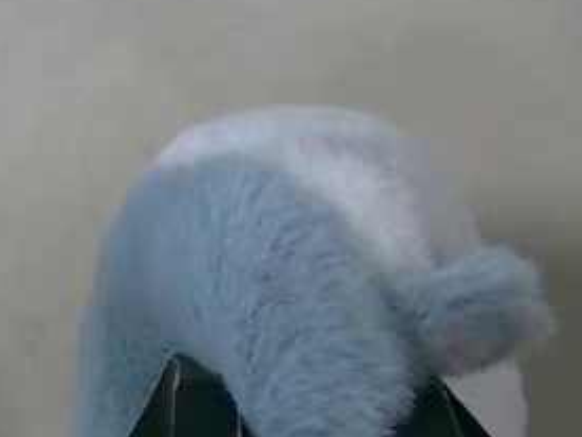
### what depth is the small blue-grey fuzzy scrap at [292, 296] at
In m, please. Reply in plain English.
The small blue-grey fuzzy scrap at [292, 296] has a depth from the camera of 0.071 m.

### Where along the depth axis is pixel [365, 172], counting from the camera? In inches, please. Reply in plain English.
Pixel [365, 172] has a depth from the camera of 3.1 in.

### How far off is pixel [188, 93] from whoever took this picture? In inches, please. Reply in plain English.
In this image, the depth of pixel [188, 93] is roughly 7.2 in.

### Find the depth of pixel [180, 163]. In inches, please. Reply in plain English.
The distance between the lens and pixel [180, 163] is 3.5 in.

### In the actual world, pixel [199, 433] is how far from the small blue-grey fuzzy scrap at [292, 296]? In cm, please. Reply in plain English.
A straight line from pixel [199, 433] to the small blue-grey fuzzy scrap at [292, 296] would be 1.4 cm long.

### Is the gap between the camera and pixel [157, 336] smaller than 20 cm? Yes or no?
Yes

